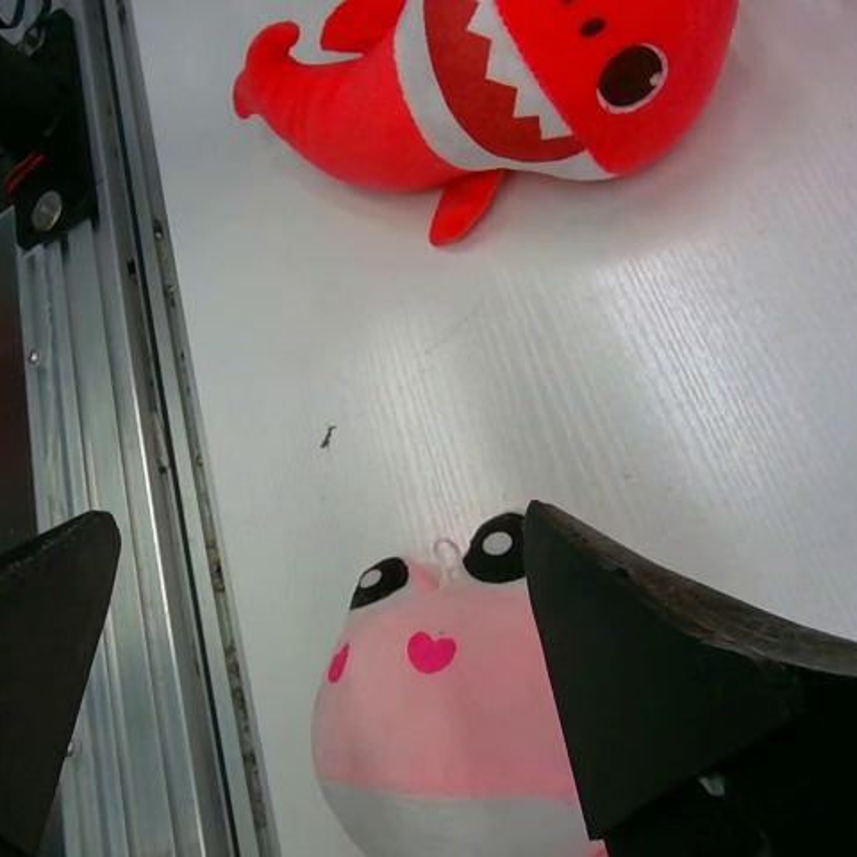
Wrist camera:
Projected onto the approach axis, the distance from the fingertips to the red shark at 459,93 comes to 0.19 m.
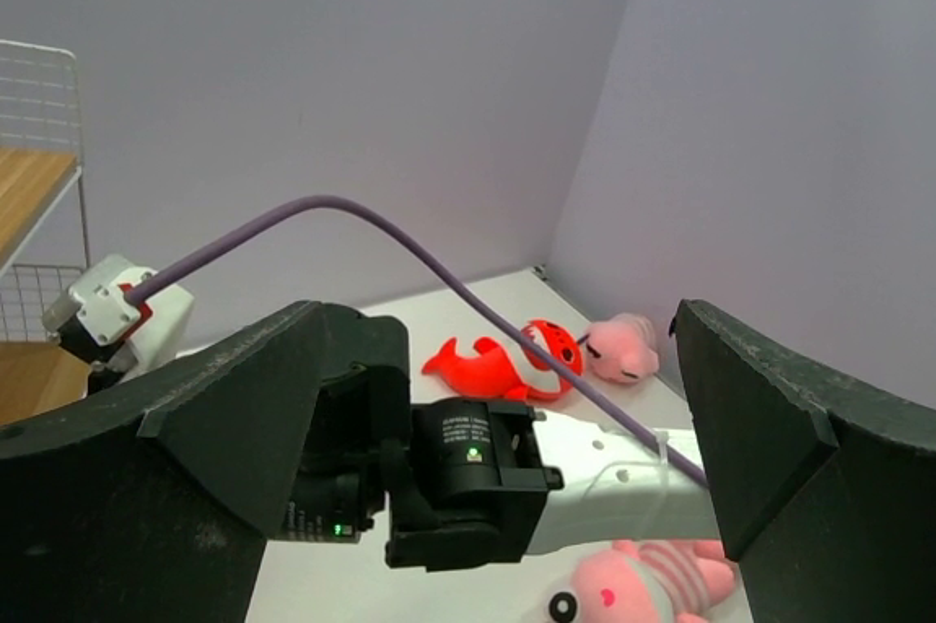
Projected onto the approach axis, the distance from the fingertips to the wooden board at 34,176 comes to 0.19 m.
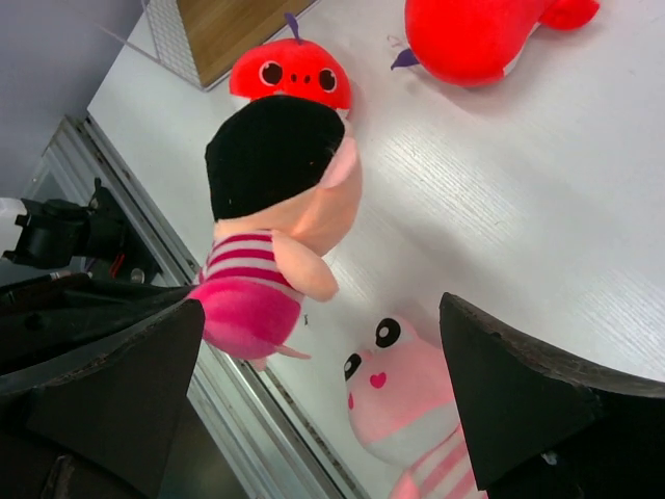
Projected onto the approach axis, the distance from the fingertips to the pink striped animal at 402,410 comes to 0.03 m.
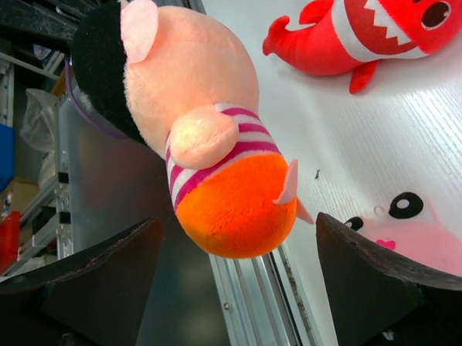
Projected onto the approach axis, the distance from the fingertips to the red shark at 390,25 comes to 0.21 m.
